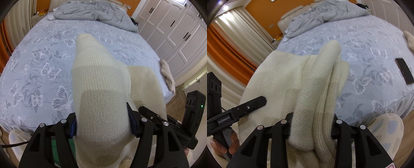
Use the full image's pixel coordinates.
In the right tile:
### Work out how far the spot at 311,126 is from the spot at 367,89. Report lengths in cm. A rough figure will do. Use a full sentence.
The actual distance between the spot at 311,126 and the spot at 367,89 is close to 29 cm.

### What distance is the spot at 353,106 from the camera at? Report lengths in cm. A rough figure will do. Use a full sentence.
From the lens, the spot at 353,106 is about 26 cm away.

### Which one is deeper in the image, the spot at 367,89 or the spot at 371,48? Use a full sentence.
In this photo, of the spot at 371,48 and the spot at 367,89, the more distant one is the spot at 371,48.

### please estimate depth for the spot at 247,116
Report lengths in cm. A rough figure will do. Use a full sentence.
The spot at 247,116 is at a depth of 10 cm.

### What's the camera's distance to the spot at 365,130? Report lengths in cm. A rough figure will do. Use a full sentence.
The depth at the spot at 365,130 is 6 cm.

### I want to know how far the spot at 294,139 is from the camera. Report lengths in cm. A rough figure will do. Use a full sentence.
Along the camera's viewing axis, the spot at 294,139 is 6 cm out.

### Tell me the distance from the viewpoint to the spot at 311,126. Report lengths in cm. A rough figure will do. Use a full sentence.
The photo places the spot at 311,126 at a depth of 8 cm.

